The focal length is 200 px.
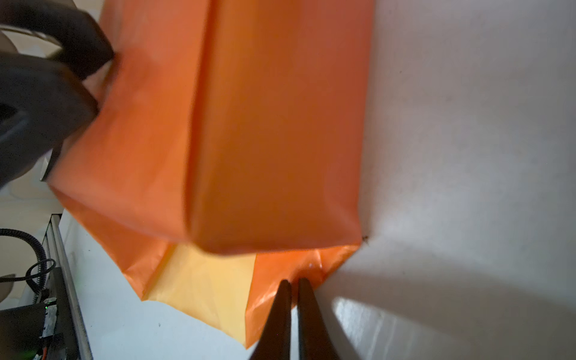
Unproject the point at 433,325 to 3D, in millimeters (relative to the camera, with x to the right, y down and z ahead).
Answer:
(48, 49, 70)

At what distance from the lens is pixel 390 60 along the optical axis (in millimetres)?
93

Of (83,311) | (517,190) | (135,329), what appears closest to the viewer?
(517,190)

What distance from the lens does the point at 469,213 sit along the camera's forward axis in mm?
69

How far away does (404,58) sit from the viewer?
0.089 m

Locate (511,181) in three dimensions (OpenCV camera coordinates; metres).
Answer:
(0.070, 0.002, 0.065)

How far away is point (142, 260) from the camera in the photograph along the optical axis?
0.453ft

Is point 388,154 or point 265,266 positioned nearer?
point 388,154

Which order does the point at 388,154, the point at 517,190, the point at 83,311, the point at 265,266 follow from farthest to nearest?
1. the point at 83,311
2. the point at 265,266
3. the point at 388,154
4. the point at 517,190

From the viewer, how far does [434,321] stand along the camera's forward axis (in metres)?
0.070

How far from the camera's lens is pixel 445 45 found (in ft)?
0.268

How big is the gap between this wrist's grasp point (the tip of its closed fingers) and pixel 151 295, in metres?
0.132

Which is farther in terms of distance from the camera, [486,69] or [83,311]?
[83,311]

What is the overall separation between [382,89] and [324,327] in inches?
3.63

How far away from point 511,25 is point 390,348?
0.118m

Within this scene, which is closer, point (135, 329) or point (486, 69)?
point (486, 69)

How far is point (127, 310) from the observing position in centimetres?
19.4

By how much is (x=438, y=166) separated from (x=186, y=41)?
0.090 metres

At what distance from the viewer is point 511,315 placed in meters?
0.060

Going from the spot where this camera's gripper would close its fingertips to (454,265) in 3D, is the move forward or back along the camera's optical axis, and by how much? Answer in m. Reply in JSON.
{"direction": "back", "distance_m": 0.025}

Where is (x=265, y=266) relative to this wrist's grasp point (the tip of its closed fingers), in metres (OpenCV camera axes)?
(-0.015, -0.003, 0.018)

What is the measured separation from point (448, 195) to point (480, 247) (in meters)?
0.018

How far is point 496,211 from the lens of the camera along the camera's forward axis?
66mm

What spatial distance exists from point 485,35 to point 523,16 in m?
0.011

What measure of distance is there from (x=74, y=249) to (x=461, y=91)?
0.526 meters

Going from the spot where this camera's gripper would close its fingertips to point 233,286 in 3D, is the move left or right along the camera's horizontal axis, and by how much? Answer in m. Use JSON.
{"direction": "left", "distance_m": 0.036}

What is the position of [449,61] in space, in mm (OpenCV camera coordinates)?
(61, -43, 80)
